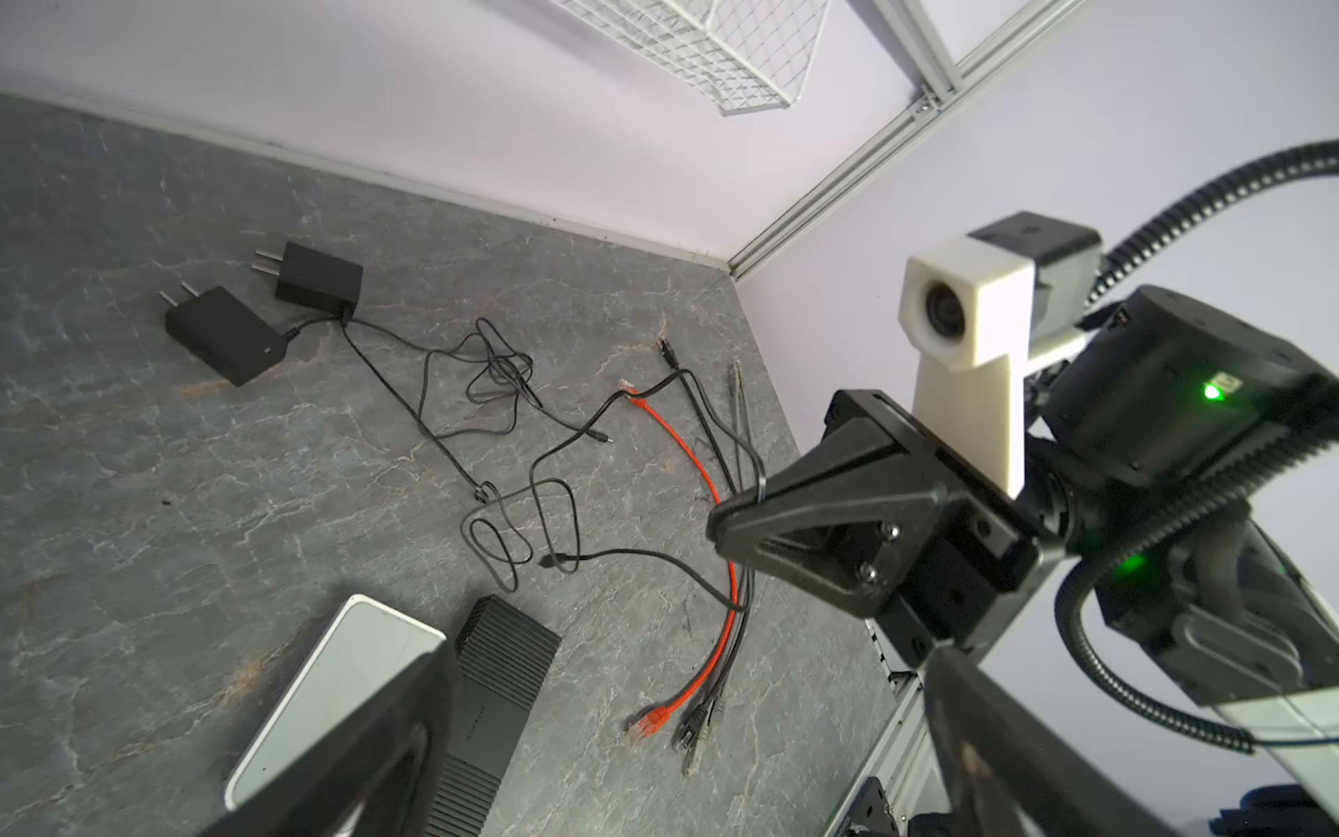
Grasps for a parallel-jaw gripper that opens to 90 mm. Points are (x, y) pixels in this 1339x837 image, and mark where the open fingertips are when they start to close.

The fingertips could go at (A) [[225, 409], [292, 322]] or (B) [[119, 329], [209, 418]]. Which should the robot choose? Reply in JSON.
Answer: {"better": "A", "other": "misses"}

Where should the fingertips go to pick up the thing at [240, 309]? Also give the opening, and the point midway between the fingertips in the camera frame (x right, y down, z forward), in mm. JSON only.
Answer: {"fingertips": [[134, 325], [305, 366]], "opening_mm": 84, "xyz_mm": [-299, -39, 312]}

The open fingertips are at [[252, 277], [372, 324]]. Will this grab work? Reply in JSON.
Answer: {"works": true}

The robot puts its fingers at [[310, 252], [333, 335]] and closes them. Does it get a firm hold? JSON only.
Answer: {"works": true}

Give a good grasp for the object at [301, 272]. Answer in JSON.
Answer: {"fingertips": [[259, 276], [370, 310]]}

